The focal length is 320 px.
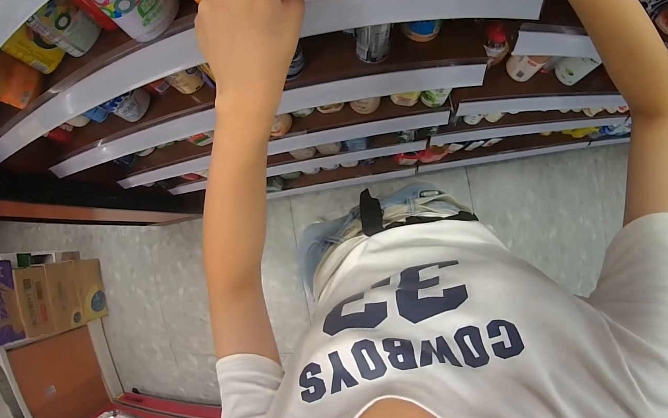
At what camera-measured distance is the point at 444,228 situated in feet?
1.21

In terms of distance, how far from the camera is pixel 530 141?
1234mm

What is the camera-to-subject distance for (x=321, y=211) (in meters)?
1.50

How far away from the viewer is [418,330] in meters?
0.23

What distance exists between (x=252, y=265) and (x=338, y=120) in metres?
0.48

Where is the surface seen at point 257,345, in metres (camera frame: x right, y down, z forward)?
(-0.078, 0.134, 0.290)

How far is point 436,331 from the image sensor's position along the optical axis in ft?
0.71

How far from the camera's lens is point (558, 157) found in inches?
53.59

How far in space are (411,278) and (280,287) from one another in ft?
4.39

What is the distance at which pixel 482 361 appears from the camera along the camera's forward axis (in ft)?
0.60

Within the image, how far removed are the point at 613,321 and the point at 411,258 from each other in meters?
0.22

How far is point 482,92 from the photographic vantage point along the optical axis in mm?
646

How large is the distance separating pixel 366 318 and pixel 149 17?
33.0cm

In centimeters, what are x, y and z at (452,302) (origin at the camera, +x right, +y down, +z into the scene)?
(9.0, 7.3, 22.7)

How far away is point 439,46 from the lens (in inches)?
16.67

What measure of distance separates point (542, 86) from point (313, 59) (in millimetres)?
585

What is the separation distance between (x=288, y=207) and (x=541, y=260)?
1289 millimetres

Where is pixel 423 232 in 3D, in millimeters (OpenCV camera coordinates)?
(105, 28, 369)
